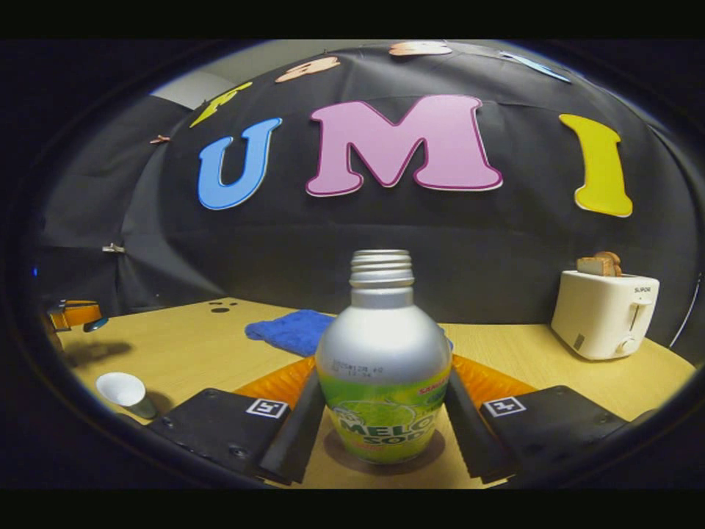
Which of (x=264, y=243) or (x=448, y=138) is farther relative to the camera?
(x=264, y=243)

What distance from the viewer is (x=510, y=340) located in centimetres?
26.5

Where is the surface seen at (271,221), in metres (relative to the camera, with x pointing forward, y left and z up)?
(0.465, 0.184, 0.111)

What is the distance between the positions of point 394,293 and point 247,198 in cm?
50.6

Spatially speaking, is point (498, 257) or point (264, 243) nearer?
point (498, 257)

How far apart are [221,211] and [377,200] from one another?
17.16 inches

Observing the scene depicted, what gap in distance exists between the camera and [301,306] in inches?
19.78

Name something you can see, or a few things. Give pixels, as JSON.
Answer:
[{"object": "smooth metal water bottle", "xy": [382, 366]}, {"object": "coaster", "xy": [419, 461]}]

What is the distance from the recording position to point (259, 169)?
0.436 meters

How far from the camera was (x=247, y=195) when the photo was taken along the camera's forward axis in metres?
0.466

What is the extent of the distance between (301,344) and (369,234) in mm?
241

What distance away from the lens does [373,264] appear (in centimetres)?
10.2

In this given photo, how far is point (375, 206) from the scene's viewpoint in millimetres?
380

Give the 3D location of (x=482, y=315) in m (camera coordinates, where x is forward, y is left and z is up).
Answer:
(0.360, -0.247, -0.108)

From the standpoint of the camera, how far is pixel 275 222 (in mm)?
462

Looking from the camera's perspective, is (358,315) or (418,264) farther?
(418,264)

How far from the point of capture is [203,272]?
24.64 inches

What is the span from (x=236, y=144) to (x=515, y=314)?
2.721 feet
